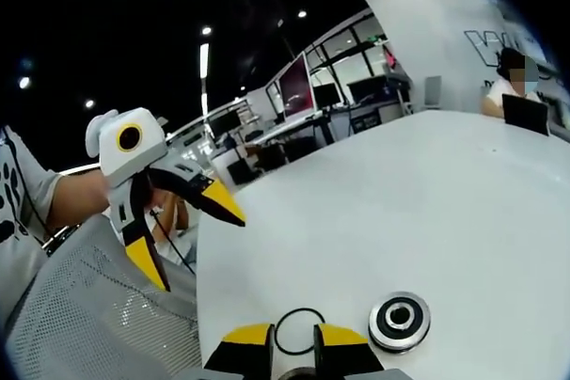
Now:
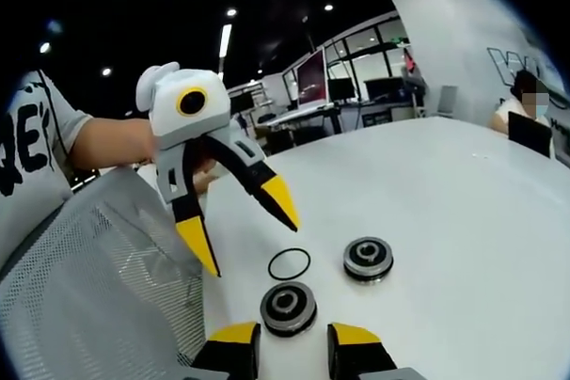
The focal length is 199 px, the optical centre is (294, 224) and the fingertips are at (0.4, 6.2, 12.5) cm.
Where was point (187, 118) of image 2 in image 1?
[128, 153]
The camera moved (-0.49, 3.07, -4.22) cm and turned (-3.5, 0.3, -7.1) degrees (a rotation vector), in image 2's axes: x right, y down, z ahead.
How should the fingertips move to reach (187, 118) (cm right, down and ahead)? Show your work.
In image 1: (128, 153)
Lens distortion: too large to triangulate
Estimated depth ≈ 13.8 cm
Right of the camera ≈ -9.4 cm
Down from the camera ≈ -9.4 cm
From the fingertips = (right, down, depth) - fingertips = (-9.4, -9.4, 13.8) - (0.4, 6.2, 12.5) = (-9.8, -15.6, 1.3) cm
Is that point where the fingertips would close? no
